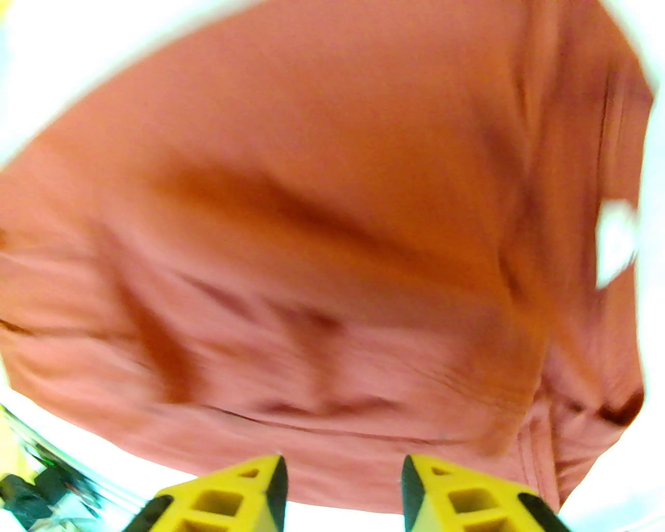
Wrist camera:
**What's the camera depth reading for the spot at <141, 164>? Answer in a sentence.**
Looking through the camera, the spot at <141, 164> is about 15.0 cm away.

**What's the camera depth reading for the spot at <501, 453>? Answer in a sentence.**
Looking through the camera, the spot at <501, 453> is about 14.7 cm away.

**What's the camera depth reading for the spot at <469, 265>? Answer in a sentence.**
Looking through the camera, the spot at <469, 265> is about 12.7 cm away.

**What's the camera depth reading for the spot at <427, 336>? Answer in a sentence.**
Looking through the camera, the spot at <427, 336> is about 14.0 cm away.

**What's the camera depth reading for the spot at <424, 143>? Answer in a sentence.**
Looking through the camera, the spot at <424, 143> is about 12.0 cm away.

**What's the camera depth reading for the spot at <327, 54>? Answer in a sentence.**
Looking through the camera, the spot at <327, 54> is about 12.0 cm away.

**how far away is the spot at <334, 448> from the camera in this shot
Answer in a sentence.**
The estimated depth of the spot at <334, 448> from the camera is 16.8 cm.

